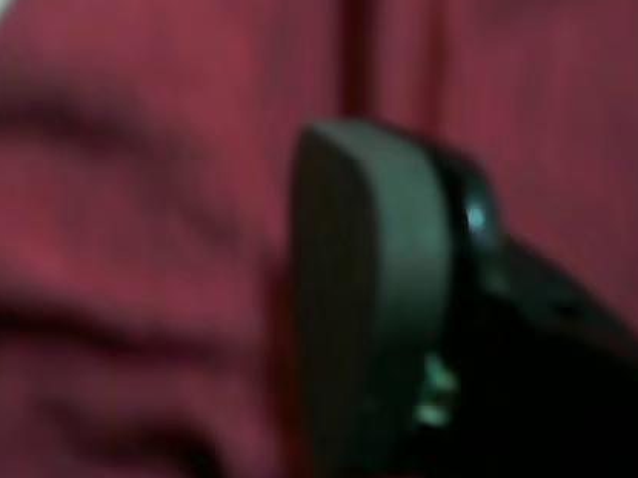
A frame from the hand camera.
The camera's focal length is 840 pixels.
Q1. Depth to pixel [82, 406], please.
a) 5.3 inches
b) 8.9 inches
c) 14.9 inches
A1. a)

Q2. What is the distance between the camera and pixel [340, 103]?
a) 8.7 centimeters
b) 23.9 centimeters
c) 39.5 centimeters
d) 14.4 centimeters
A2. d)

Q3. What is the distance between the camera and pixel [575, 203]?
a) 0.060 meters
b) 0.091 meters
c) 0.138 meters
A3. c)

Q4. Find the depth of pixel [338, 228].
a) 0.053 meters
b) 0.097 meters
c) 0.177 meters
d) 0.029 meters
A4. b)

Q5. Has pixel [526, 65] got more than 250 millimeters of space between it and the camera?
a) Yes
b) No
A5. b)

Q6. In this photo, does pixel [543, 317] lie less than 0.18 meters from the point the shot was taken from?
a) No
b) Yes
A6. b)

